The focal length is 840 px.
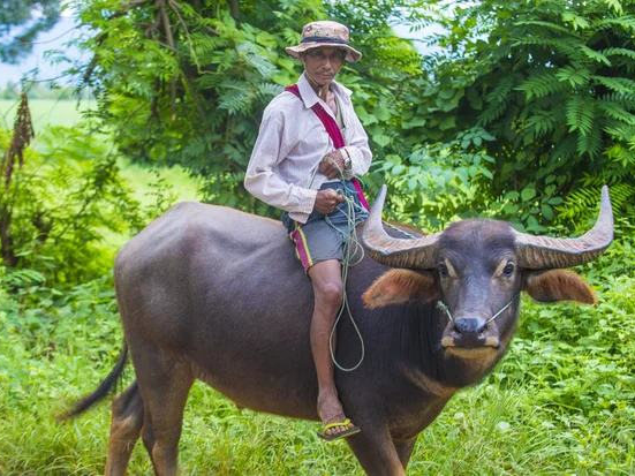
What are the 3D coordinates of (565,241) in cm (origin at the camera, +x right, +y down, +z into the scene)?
(99, 1, 336)

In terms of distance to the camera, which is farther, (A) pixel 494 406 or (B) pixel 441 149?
(B) pixel 441 149

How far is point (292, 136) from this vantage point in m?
3.79

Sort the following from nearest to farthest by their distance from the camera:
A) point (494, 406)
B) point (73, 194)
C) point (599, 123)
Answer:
point (494, 406) → point (599, 123) → point (73, 194)

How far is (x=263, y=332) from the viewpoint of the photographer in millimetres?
3926

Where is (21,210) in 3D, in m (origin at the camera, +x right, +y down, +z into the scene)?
(-2.67, -0.25, 7.52)

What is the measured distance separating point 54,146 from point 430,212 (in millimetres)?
3392

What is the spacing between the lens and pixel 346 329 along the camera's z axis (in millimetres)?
3761

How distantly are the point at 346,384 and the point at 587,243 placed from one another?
1188mm

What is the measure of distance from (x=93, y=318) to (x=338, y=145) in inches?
134

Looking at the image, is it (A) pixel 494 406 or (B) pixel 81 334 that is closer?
(A) pixel 494 406

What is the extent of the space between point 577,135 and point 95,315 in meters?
3.94

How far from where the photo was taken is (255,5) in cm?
658

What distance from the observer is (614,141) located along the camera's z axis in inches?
239

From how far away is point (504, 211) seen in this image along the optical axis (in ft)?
21.1

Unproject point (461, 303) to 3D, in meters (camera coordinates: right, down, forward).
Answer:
(0.55, 0.25, 3.17)

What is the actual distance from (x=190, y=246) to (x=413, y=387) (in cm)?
132

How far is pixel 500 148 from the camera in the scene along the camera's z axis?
6.75 metres

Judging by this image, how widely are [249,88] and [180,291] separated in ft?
7.74

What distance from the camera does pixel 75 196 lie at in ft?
24.7

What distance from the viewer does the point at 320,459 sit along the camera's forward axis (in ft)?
15.1

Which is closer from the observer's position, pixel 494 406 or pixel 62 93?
pixel 494 406

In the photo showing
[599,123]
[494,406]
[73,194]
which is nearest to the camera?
[494,406]
